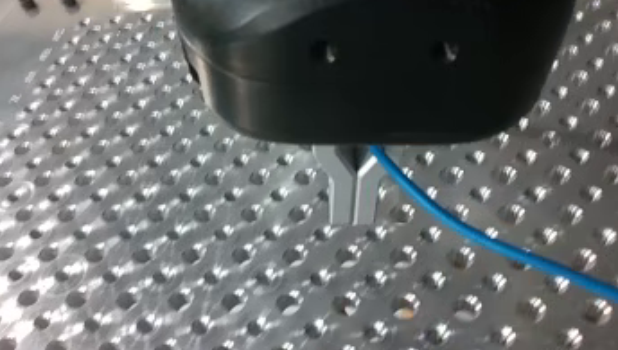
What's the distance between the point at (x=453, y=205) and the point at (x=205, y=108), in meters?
0.130 m
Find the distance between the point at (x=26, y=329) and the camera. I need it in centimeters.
19.8 cm
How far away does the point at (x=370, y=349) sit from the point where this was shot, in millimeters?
177 mm
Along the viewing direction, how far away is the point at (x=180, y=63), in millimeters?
299 mm
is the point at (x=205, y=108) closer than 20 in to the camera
Yes
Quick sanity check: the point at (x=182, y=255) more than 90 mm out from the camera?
Yes
